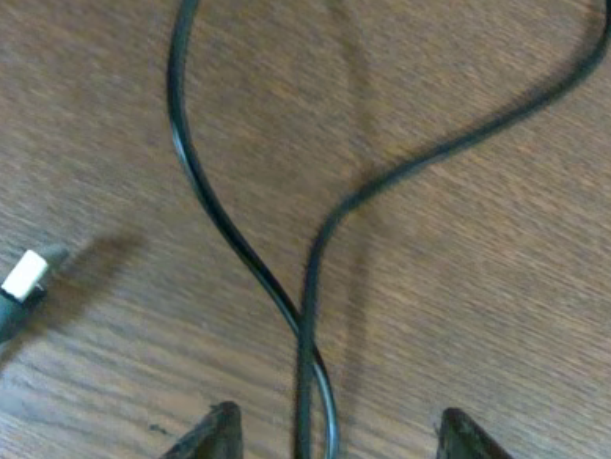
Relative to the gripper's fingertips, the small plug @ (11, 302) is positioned 8.4 cm to the left, 0.5 cm up and 3.7 cm forward.
